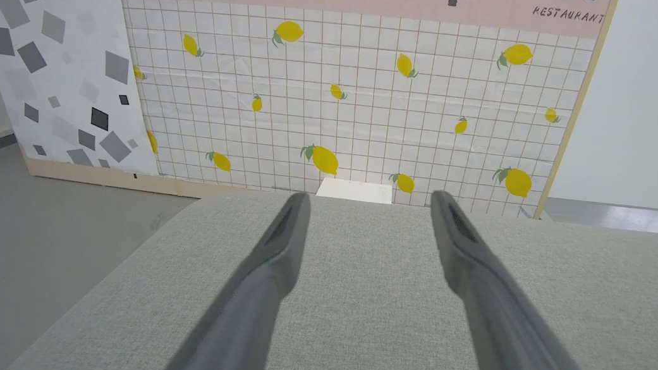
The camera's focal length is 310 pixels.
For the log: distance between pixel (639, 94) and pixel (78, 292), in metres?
1.695 m.
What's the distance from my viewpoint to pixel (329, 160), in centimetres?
97.4 cm.
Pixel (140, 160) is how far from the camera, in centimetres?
111.9 cm.
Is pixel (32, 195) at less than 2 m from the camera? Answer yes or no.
Yes.
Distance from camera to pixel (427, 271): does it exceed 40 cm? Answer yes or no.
No.
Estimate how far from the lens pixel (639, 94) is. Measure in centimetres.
86.3 cm.
